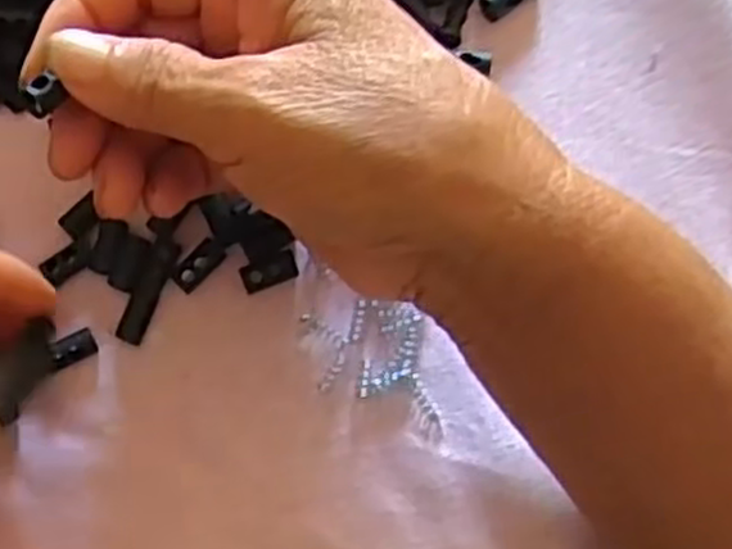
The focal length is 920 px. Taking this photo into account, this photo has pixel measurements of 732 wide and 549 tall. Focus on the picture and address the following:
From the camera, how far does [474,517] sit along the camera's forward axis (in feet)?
0.975

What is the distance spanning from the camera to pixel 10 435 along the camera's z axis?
290 millimetres

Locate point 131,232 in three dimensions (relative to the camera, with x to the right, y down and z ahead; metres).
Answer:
(-0.077, -0.014, 0.302)

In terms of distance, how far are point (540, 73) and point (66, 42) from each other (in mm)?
156

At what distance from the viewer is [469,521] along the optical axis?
297 mm

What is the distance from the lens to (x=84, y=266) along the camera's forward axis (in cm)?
29.9

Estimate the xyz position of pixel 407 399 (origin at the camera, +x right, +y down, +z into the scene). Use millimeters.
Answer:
(12, 41, 302)

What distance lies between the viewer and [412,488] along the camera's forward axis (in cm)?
29.8

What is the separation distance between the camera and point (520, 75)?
0.325 metres

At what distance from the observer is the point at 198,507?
28.9 cm

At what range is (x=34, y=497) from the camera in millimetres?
287

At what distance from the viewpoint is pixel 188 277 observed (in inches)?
11.90

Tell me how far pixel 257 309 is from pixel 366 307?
0.114 ft

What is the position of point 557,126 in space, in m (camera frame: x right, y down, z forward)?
(0.057, -0.044, 0.322)

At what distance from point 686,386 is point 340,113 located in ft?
0.342
